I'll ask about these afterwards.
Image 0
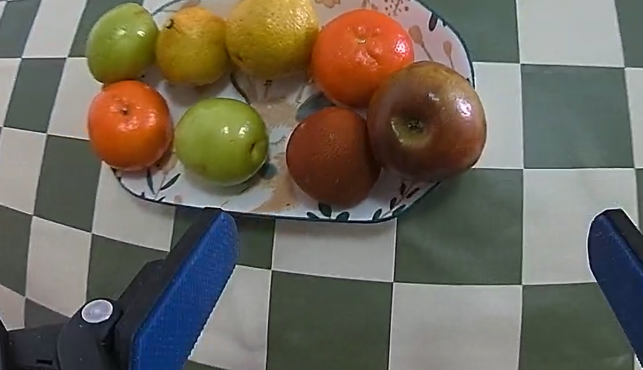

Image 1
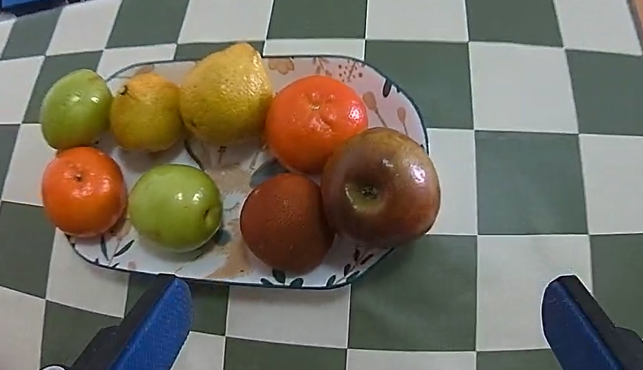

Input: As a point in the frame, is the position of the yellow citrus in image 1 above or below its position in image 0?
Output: Below.
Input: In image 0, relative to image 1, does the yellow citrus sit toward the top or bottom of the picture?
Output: Top.
